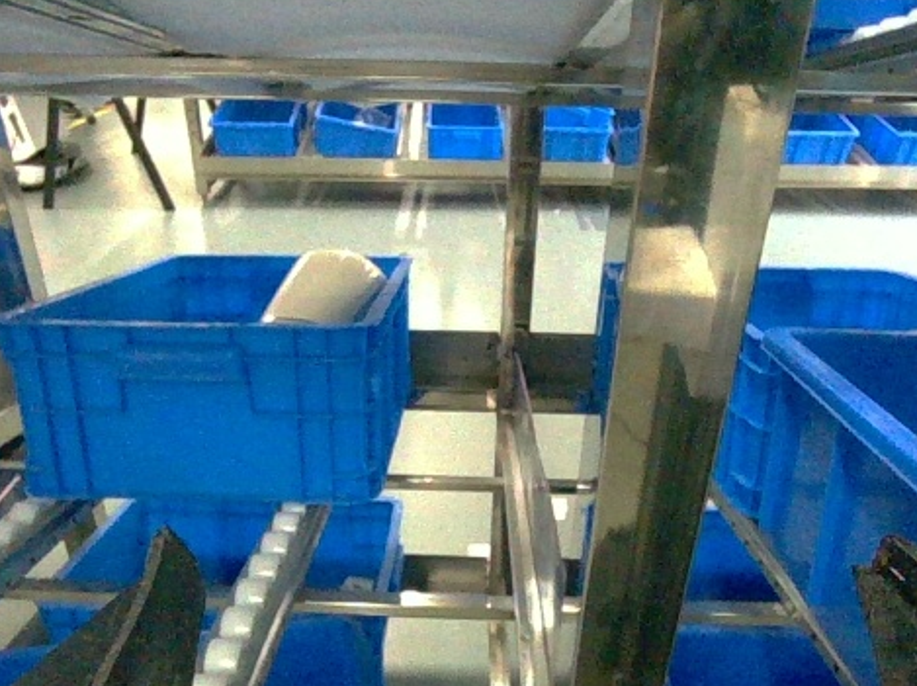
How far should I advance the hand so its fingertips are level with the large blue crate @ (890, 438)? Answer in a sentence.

Projected onto the approach axis, the distance from the fingertips to the large blue crate @ (890, 438) comes to 276 millimetres.

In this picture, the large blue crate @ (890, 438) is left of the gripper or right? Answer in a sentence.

With respect to the fingers, the large blue crate @ (890, 438) is located on the right.

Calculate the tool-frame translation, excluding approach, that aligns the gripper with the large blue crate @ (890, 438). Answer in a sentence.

The alignment correction needed for the large blue crate @ (890, 438) in the gripper's frame is 219 millimetres to the right and 162 millimetres down.

